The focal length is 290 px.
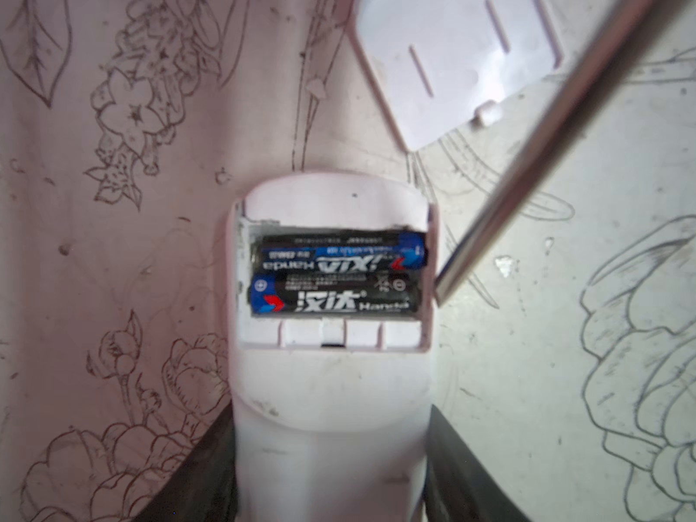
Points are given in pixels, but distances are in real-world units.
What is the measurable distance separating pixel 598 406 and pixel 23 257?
18.9cm

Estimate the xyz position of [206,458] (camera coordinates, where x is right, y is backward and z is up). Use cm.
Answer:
(-3.4, -6.9, -4.4)

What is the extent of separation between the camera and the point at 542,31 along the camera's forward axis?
84 millimetres

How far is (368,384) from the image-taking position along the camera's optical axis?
0.250ft

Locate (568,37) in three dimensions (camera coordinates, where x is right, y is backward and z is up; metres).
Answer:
(0.062, -0.086, 0.059)

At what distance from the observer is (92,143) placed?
0.271 feet

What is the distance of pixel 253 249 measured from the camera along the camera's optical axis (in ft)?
0.244

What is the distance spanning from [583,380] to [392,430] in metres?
0.068

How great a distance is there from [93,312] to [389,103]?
110mm

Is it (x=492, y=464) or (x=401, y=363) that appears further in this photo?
(x=492, y=464)

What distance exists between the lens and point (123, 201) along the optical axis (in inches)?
3.36

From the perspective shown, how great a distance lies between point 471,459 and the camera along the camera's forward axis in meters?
0.071

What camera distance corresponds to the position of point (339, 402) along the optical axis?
0.249ft

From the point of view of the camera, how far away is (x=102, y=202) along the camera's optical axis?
8.5 centimetres

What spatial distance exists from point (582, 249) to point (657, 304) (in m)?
0.029

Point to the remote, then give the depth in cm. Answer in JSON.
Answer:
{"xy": [331, 388], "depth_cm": 7.6}

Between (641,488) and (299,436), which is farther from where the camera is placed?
(641,488)

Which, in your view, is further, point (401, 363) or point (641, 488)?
point (641, 488)
